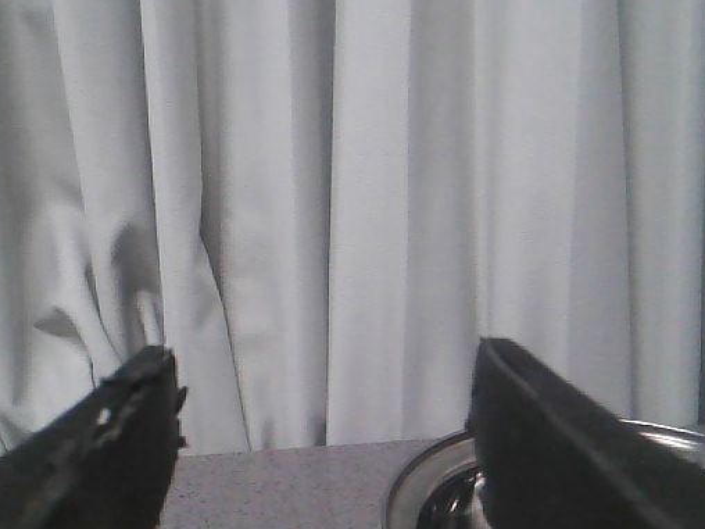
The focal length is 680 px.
Taking depth into account, what's the distance between the surface at 306,179 and the surface at 404,115 in m? Return JSON.
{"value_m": 0.117}
Using depth, how far is the surface at 158,300 from the surface at 451,129 in m? Return JSON.
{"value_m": 0.355}
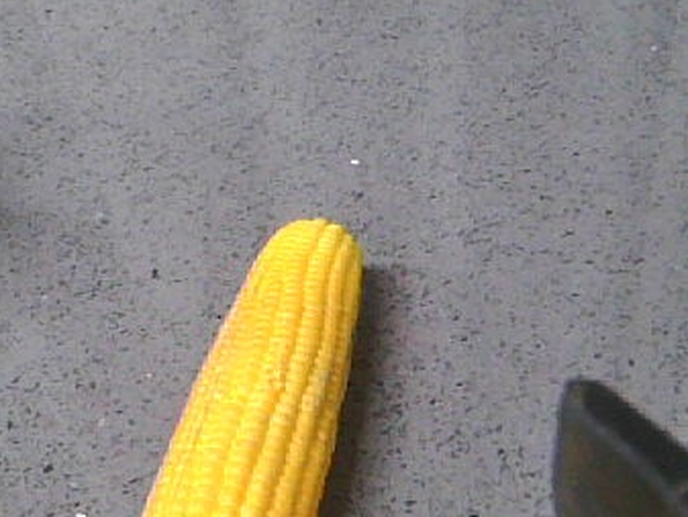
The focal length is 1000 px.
Taking depth into account, what's the distance between the surface at 329,246 and the surface at 82,309 in m? Return JSON.
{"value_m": 0.114}
Using depth, how far is the surface at 415,109 from the surface at 335,101 in m? Return JSON.
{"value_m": 0.041}
